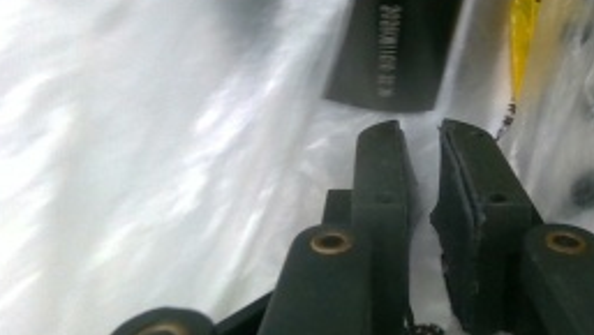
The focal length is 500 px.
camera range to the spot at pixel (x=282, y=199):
11.2 cm
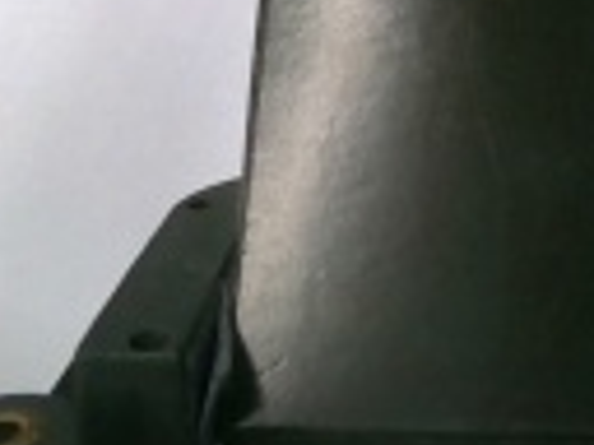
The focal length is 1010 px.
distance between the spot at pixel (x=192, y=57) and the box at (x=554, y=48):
27.1 cm
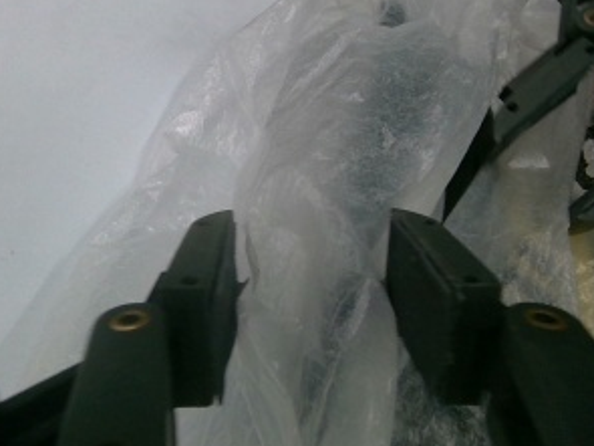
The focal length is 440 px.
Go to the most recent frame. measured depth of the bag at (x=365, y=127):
13.2 cm
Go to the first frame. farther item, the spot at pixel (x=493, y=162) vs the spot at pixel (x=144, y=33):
The spot at pixel (x=144, y=33)
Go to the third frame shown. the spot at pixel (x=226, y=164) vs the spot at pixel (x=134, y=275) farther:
The spot at pixel (x=226, y=164)
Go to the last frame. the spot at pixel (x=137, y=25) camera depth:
23.7 cm
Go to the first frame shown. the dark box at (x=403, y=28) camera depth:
11.8 cm
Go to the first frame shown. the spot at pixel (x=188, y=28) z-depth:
13.1 cm
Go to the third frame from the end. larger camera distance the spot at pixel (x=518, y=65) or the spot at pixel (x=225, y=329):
The spot at pixel (x=518, y=65)
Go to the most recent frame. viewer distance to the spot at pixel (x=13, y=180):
16.7 cm
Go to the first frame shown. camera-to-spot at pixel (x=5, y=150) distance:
11.7 cm
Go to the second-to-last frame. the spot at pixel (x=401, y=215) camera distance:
8.3 cm
